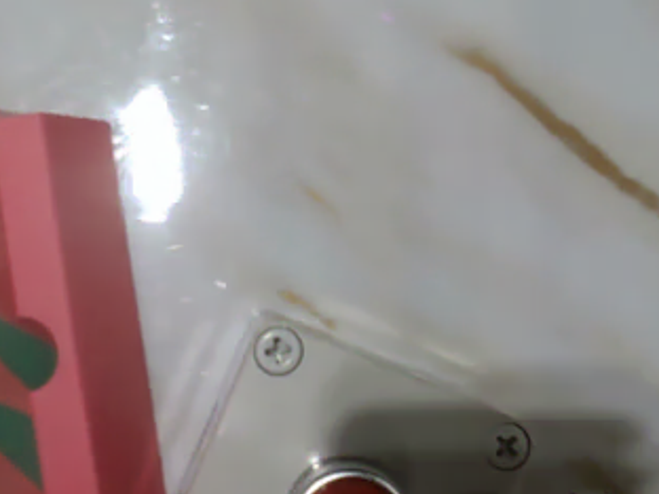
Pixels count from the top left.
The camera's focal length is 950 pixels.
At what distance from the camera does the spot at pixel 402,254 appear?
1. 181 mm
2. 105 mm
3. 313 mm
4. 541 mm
3
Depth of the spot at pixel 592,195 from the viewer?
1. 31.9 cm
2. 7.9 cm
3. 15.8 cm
1
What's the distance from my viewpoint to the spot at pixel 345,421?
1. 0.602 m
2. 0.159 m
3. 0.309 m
3
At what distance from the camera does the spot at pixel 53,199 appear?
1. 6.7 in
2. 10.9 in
2
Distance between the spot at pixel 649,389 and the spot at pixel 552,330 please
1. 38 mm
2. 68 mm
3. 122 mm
1
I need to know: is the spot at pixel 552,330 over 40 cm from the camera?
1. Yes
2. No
2
